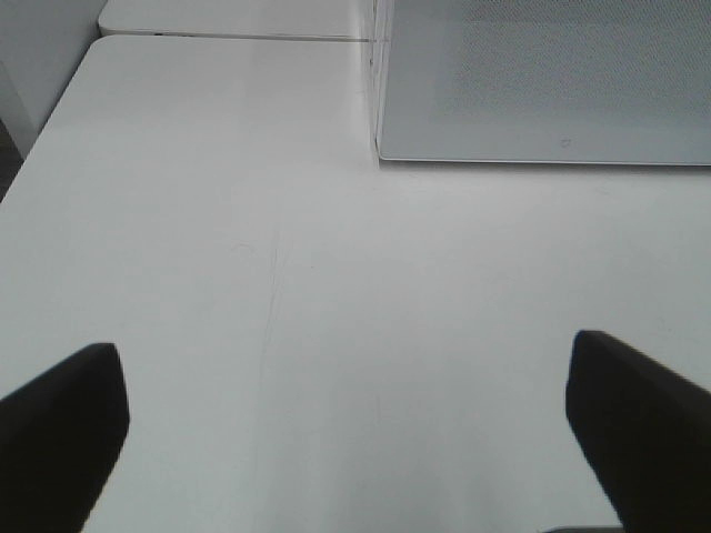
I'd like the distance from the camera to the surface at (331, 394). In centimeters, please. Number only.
38.6

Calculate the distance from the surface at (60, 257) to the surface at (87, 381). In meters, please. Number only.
0.409

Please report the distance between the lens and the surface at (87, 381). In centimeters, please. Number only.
10.4

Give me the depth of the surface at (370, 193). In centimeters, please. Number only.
52.1

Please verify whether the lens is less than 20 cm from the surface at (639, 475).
yes

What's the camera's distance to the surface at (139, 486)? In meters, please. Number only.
0.343

